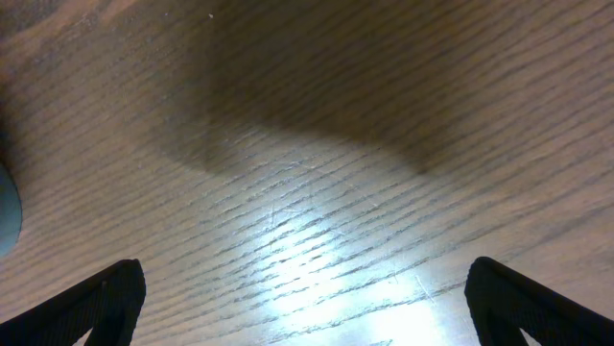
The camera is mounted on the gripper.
Operator: From this vantage point, how far off is the spot at pixel (111, 17)?
A. 4.9 inches
B. 8.6 inches
Robot: A. 4.9 inches
Operator: What's the camera depth reading for the spot at pixel (55, 27)?
A. 2.8 inches
B. 5.0 inches
Robot: B. 5.0 inches
Operator: Of the spot at pixel (301, 177) and the spot at pixel (75, 318), which one is farther from the camera?
A. the spot at pixel (301, 177)
B. the spot at pixel (75, 318)
Robot: A. the spot at pixel (301, 177)
Operator: The spot at pixel (375, 185) is how far from the camera?
A. 5.1 inches
B. 10.1 inches
C. 7.2 inches
D. 14.2 inches
Robot: A. 5.1 inches
Operator: How far into the scene is the spot at pixel (75, 37), counting from the camera?
A. 16.0 inches
B. 5.0 inches
C. 7.4 inches
D. 10.9 inches
Robot: B. 5.0 inches
Operator: Depth to the spot at pixel (497, 20), please.
A. 8.8 inches
B. 4.3 inches
C. 2.1 inches
Robot: B. 4.3 inches
Operator: how far away is the spot at pixel (55, 27) from the spot at pixel (111, 17)
A. 0.6 inches
B. 0.3 inches
C. 1.0 inches
Robot: C. 1.0 inches
